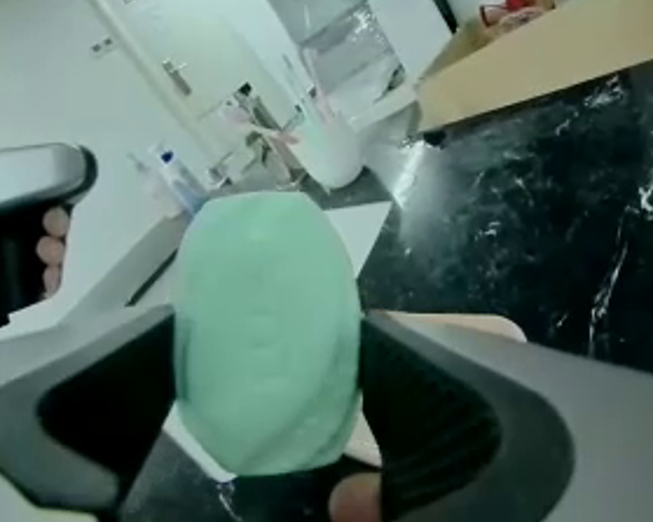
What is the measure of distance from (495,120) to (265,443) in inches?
14.31

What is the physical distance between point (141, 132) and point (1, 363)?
257.3 centimetres

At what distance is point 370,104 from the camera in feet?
3.406

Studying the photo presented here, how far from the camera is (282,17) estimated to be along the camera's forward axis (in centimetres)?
126.0

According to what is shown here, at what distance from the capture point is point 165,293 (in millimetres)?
585

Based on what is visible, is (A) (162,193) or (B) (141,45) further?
(B) (141,45)

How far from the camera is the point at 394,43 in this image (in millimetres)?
894

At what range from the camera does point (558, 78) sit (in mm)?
483

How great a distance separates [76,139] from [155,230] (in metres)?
1.707

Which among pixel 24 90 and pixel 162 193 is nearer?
pixel 162 193

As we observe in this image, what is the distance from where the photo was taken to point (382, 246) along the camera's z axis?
32.3 cm

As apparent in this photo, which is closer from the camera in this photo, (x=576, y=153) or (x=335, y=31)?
(x=576, y=153)

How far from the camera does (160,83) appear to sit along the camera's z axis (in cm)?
220.8

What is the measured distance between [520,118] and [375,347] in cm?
31.9

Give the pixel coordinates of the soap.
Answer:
(265,328)

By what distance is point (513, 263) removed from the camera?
0.757 ft

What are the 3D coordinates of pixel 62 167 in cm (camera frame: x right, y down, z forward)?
(-13.2, -3.9, 14.3)

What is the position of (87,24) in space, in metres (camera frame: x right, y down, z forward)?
(-1.705, -1.581, 1.749)
